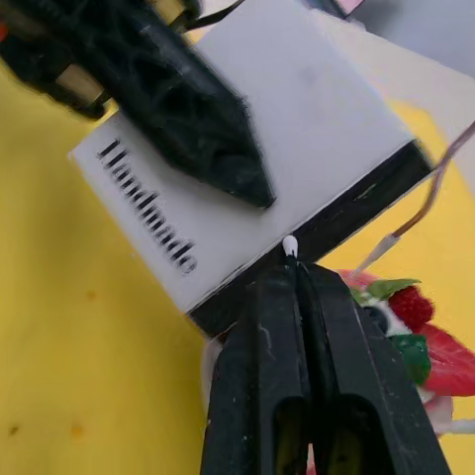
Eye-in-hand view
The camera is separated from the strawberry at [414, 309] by 6 in.
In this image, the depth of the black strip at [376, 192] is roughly 4 in.
